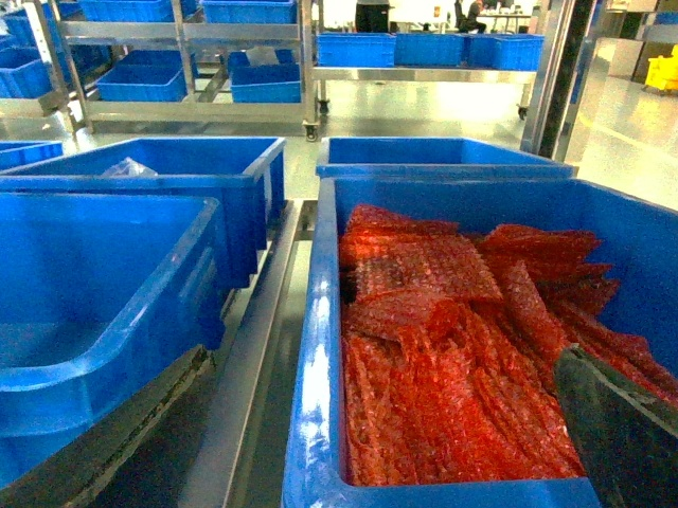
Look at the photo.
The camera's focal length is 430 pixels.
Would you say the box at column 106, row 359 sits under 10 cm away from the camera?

No

